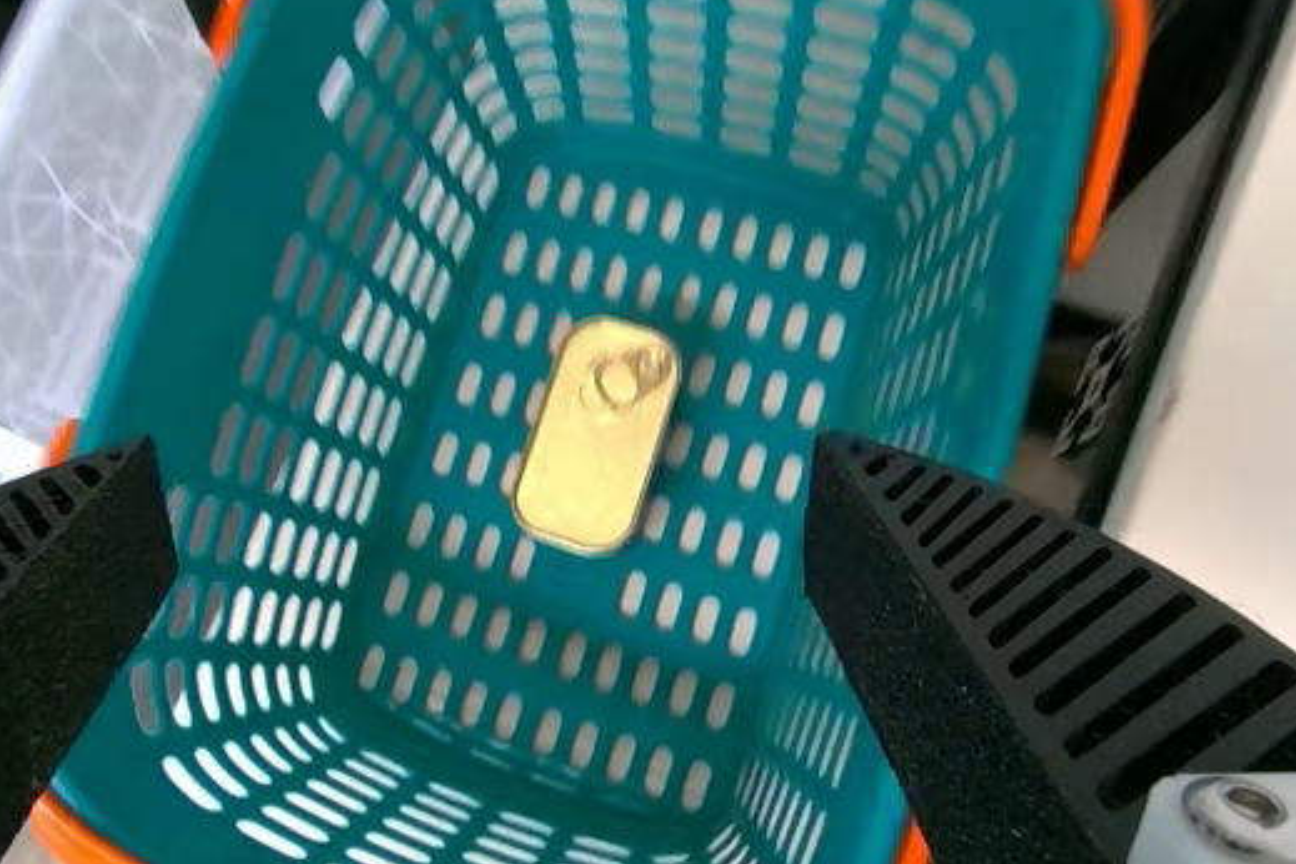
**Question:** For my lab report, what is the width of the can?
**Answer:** Roughly 5.5 cm.

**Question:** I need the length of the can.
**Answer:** It comes to about 10.5 cm.

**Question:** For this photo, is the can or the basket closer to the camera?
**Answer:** The basket, it seems.

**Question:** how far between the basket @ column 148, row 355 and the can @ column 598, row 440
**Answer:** About 19.5 cm, straight-line.

